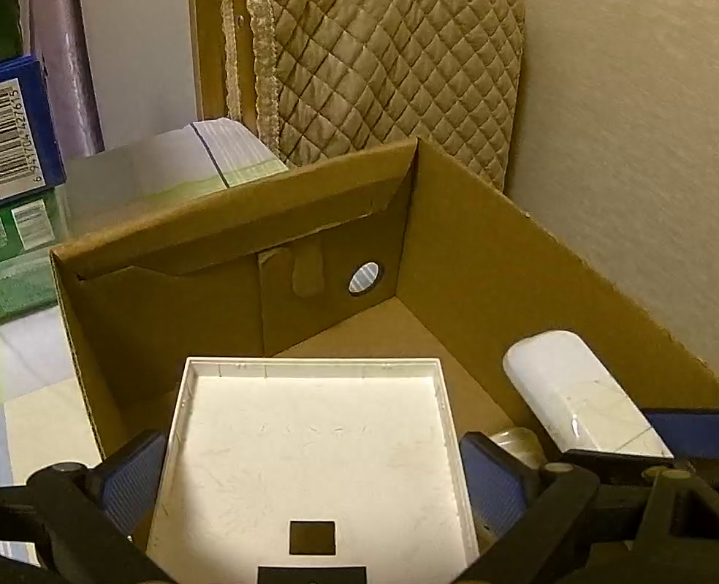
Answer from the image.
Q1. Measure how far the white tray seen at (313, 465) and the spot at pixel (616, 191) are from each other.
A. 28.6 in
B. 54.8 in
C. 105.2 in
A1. A. 28.6 in

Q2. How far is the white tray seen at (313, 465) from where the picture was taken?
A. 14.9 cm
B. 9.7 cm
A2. A. 14.9 cm

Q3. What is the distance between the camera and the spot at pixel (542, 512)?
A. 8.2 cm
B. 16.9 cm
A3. A. 8.2 cm

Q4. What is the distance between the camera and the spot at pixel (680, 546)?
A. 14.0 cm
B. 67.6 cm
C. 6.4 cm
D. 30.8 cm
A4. C. 6.4 cm

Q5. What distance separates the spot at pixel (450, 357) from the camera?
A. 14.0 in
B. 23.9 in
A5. A. 14.0 in

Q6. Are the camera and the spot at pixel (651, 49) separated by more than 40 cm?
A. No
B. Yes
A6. B. Yes

